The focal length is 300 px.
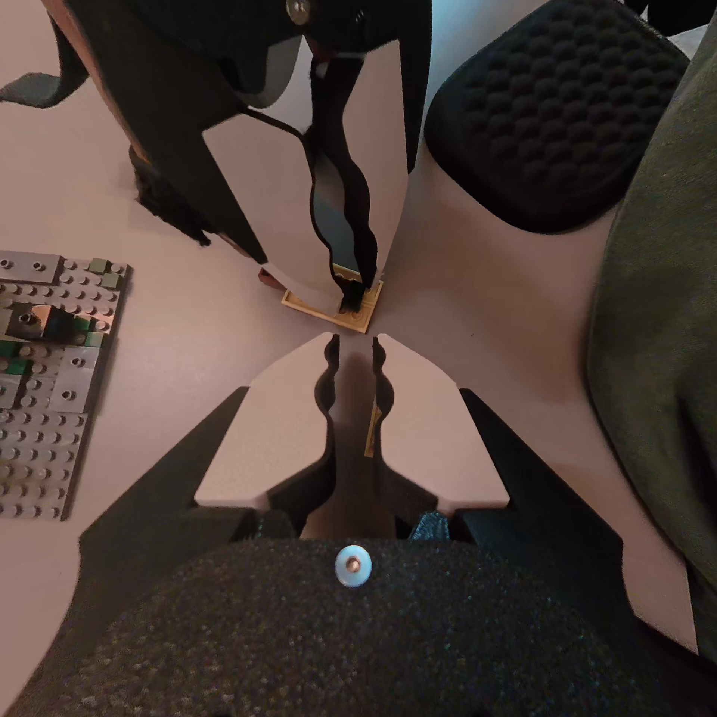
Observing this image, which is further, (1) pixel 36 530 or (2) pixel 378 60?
(1) pixel 36 530

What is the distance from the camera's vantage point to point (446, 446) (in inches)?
2.96

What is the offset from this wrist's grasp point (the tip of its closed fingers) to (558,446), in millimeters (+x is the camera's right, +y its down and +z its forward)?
(106, 55, 14)

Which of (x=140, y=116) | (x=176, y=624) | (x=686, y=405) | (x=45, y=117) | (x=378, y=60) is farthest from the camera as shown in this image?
(x=45, y=117)

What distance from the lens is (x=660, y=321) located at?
5.63 inches

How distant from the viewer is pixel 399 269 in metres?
0.17

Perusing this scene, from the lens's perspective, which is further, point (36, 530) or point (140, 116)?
point (36, 530)

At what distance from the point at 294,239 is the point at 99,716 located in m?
0.11

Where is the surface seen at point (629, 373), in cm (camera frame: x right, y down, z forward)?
(13.6, 0.8, 15.1)

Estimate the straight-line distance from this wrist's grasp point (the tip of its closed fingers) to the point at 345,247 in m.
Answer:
0.07

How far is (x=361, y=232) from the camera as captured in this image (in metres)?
0.14

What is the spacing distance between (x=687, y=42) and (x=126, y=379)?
2.21m

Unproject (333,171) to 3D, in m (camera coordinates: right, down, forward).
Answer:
(-0.012, -0.092, 0.148)

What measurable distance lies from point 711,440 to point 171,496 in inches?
7.83

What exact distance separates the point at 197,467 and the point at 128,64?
0.285ft

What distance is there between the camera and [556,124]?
7.06 inches

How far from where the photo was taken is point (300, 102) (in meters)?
0.20

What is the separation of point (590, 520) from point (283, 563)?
60mm

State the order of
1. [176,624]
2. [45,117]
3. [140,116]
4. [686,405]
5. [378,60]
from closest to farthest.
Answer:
[176,624]
[140,116]
[378,60]
[686,405]
[45,117]

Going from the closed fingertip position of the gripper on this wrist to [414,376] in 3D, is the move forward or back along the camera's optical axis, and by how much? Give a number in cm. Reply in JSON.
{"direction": "back", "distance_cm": 4.4}

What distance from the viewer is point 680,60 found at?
0.20m

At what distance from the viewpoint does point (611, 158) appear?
176 mm

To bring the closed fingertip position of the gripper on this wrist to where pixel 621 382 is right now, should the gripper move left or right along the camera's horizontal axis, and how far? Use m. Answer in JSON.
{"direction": "right", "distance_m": 0.135}

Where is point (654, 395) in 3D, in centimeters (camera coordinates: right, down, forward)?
(14.2, 1.8, 14.5)

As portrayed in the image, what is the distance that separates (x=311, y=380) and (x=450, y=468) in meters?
0.05

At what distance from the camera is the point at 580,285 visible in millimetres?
179

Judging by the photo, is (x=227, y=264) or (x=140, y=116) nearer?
(x=140, y=116)
